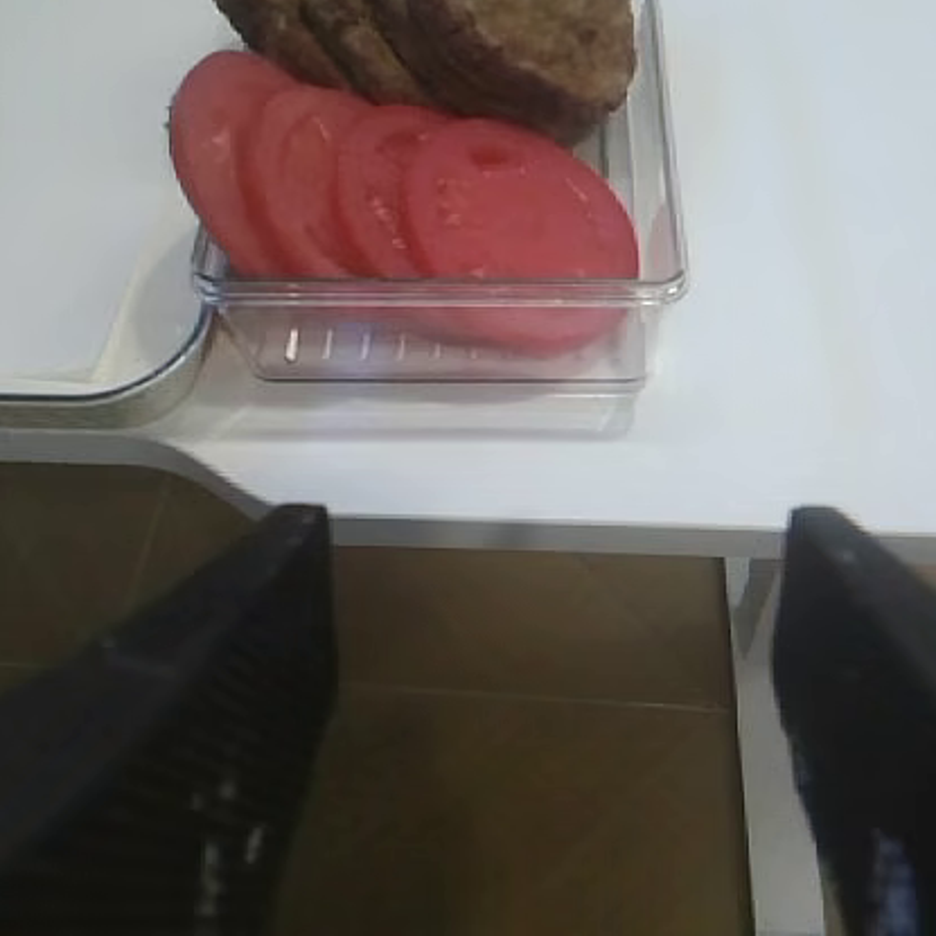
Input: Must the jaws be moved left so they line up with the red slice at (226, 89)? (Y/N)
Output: Y
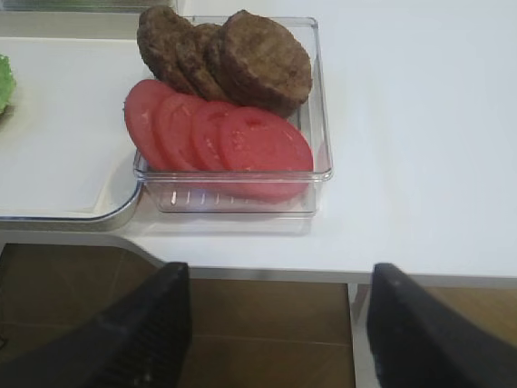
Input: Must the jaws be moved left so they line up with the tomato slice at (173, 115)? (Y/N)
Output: Y
